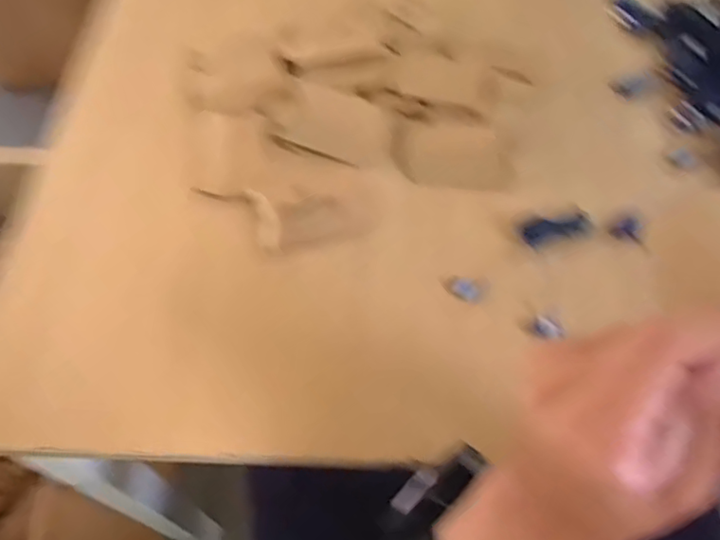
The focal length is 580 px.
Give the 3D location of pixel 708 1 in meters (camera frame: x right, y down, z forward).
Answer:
(0.366, -0.282, 0.615)

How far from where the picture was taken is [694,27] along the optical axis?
1.900 ft

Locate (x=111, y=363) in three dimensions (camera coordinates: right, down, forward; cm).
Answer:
(-17.3, 6.5, 40.5)

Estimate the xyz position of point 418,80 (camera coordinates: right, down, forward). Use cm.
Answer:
(5.3, -17.2, 52.9)

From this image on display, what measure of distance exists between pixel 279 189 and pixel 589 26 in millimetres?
386

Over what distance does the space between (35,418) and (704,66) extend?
2.060 ft

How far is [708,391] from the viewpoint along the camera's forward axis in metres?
0.197

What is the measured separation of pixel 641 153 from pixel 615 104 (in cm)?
5.7

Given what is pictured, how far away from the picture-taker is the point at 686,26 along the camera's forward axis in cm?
58.4

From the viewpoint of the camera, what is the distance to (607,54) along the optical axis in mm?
580

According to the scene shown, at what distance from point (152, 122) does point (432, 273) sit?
0.282 meters

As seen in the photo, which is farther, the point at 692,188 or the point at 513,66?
the point at 513,66

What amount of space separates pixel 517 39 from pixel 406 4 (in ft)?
0.377

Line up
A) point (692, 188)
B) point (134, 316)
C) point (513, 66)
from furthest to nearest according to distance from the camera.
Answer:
point (513, 66) > point (692, 188) > point (134, 316)

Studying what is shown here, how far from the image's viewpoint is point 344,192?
470 mm

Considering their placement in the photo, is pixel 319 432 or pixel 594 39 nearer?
pixel 319 432

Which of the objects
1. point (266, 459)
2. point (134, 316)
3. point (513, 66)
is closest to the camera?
point (266, 459)

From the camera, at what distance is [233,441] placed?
1.268 ft

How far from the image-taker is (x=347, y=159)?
0.492 metres

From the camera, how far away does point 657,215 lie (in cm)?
47.6

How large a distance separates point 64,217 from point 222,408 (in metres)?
0.197

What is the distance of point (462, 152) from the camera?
498mm

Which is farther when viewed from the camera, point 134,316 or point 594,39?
point 594,39
